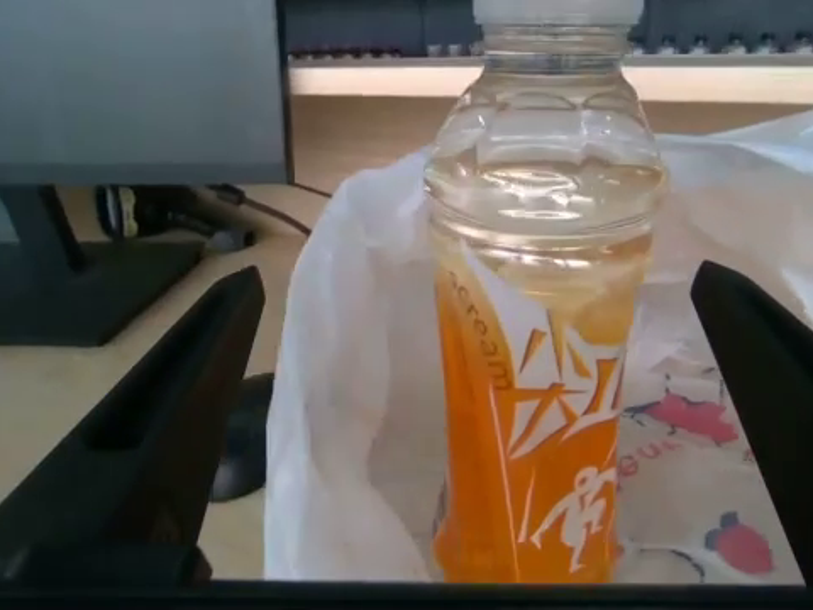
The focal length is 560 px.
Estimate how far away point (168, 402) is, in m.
0.082
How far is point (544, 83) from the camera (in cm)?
12.9
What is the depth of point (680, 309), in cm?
36.4
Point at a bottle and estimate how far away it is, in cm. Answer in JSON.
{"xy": [542, 170], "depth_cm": 12.9}
